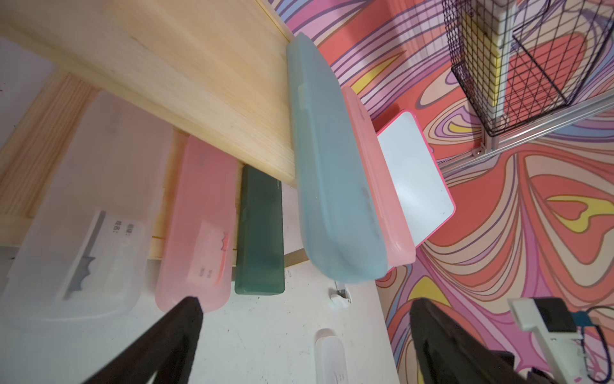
Horizontal centring check: should the pink case at x=197, y=260 move left or right, with the camera held still?
Right.
Would the gripper fingertips overshoot the pink case at x=197, y=260 given a forward move of 0.16 metres?
Yep.
In the camera image, which side of the hand is the dark green case at x=259, y=272 on: right or left?
Left.
